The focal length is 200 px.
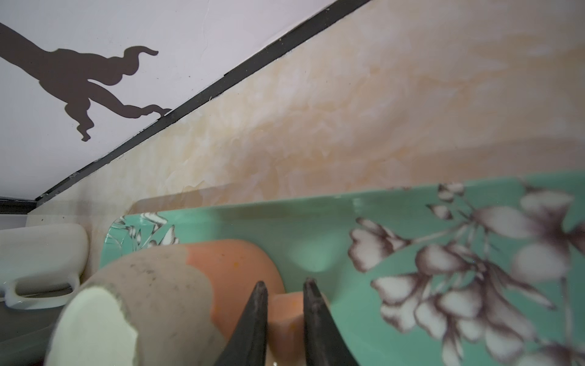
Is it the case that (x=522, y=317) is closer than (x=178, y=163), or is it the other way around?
(x=522, y=317)

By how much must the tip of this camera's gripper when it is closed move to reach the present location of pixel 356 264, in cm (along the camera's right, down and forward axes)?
(4.4, 0.1, 3.2)

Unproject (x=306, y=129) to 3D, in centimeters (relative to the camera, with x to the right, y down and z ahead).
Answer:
(1.7, -3.5, 16.5)

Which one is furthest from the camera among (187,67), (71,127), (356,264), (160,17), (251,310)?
(71,127)

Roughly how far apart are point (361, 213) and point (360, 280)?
0.123 feet

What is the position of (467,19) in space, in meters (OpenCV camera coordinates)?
(0.110, -0.087, 0.122)

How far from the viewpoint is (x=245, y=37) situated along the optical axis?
0.749 ft

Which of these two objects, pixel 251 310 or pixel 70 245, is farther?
pixel 70 245

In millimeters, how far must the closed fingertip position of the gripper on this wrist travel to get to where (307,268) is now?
50

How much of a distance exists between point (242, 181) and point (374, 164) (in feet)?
0.37

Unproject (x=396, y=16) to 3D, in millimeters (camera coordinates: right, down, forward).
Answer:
(79, -104, 144)

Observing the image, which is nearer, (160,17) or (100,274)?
(100,274)

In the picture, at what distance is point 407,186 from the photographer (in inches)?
4.73

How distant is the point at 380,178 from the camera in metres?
0.13

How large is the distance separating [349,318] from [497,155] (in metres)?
0.12

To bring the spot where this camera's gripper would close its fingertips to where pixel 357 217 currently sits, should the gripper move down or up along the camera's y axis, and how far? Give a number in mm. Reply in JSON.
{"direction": "up", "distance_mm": 26}

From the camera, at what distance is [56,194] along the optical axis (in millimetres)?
472

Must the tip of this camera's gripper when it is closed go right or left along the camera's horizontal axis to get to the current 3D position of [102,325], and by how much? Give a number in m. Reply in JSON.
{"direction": "left", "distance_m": 0.072}

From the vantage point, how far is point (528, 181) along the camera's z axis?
0.09 metres

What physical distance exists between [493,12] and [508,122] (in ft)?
0.20

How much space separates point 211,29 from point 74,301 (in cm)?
23.8

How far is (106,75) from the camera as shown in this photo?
262 millimetres

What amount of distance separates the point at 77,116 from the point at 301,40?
1.200ft

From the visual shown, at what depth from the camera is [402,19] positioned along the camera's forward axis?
14.2 cm

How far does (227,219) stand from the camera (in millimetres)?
185

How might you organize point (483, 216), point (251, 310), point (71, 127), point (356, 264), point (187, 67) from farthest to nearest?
point (71, 127)
point (187, 67)
point (356, 264)
point (483, 216)
point (251, 310)

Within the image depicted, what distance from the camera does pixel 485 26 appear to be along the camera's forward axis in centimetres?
11.7
